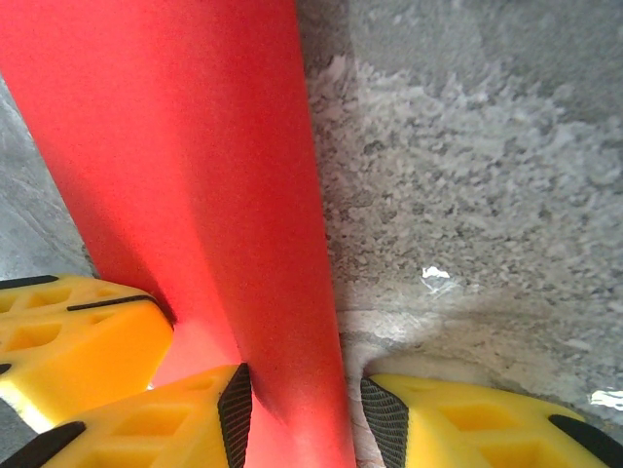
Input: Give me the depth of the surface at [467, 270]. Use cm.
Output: 6.4 centimetres
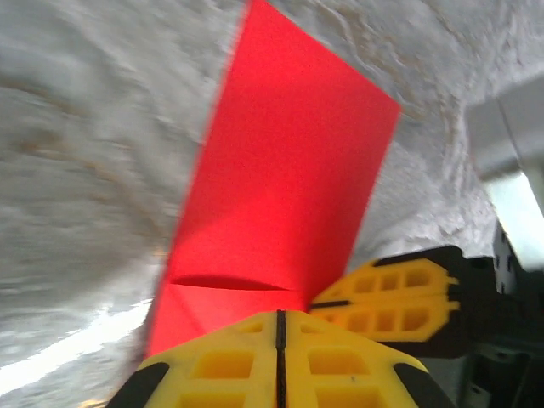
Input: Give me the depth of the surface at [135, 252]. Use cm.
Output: 10.2 centimetres
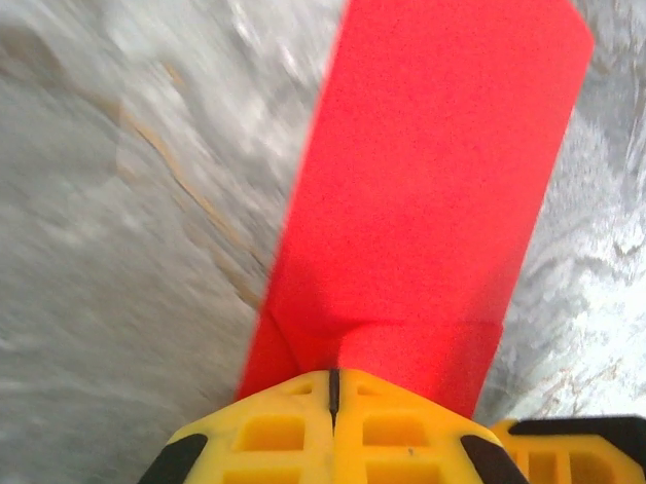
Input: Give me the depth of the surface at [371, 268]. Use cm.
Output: 9.6 centimetres
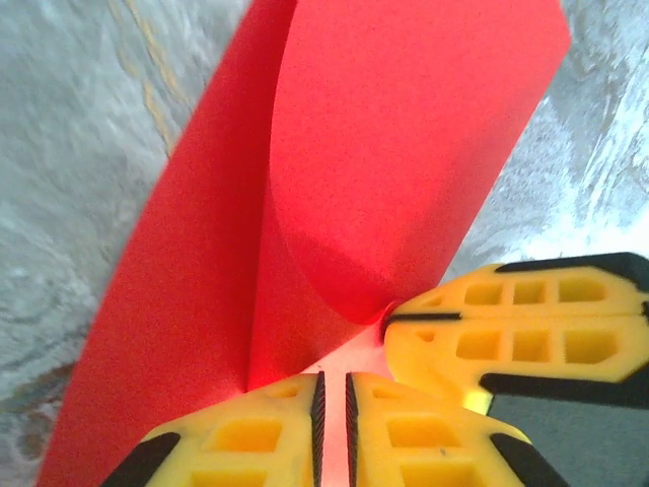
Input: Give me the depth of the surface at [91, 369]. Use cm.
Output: 7.1 centimetres
